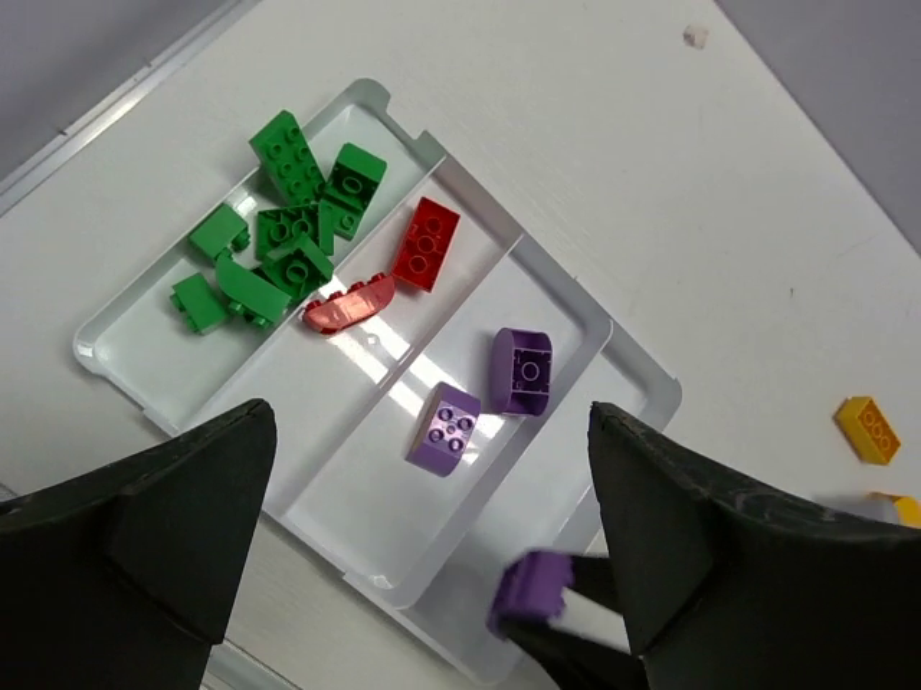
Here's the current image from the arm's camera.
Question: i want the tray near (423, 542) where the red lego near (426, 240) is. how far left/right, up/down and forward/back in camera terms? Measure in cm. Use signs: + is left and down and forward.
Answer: -0.2, -21.9, 0.0

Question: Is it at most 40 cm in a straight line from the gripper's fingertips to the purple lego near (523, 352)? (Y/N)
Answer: Y

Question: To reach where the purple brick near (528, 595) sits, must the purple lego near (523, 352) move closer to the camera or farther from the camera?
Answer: closer

